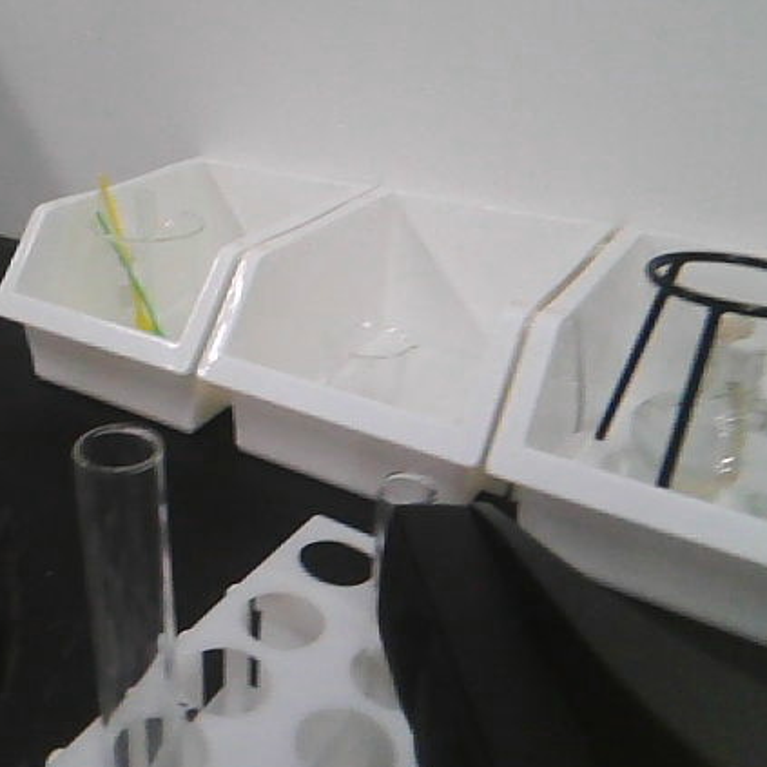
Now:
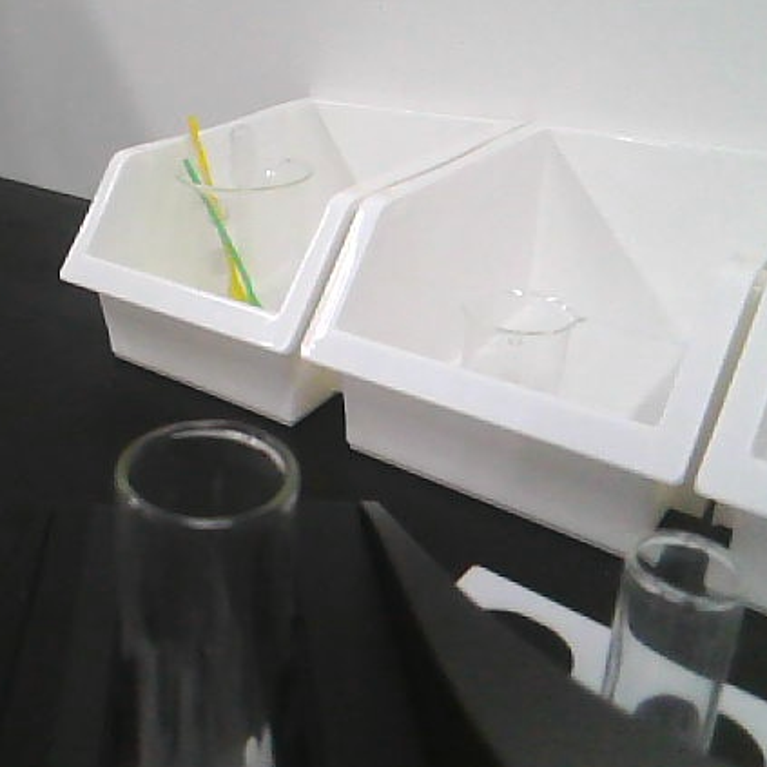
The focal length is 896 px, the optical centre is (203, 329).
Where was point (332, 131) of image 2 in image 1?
[222, 185]
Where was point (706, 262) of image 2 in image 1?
[514, 300]
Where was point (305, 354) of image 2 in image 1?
[201, 375]
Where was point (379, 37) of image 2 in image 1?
[260, 109]
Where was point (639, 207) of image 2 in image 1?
[464, 256]
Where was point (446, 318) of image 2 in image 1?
[314, 345]
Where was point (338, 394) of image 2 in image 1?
[228, 407]
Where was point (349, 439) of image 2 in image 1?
[237, 443]
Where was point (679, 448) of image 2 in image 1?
[475, 442]
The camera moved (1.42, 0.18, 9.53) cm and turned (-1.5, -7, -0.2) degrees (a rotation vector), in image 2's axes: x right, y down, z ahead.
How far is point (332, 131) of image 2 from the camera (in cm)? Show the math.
Same point in image 1: (222, 185)
Lens distortion: small
Without the rotation = (222, 185) rotated by (1.5, 7, 0.2) degrees = (333, 159)
Disparity in y = 159 - 131 = 28 px
Pixels from centre = 159 - 329 = -170 px
Depth = (focal length · move down - pixels from centre · move ahead) / disparity = (896 · 0.18 - (-170) · 9.53) / 28 = (161.28 - (-1620.1)) / 28 = 1781.38 / 28 = 63.6 cm
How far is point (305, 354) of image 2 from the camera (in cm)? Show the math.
Same point in image 1: (201, 375)
Lens distortion: small
Without the rotation = (201, 375) rotated by (1.5, 7, 0.2) degrees = (311, 352)
Disparity in x = 311 - 305 = 6 px, too small to triangulate
Depth by eye ≈ 39.6 cm
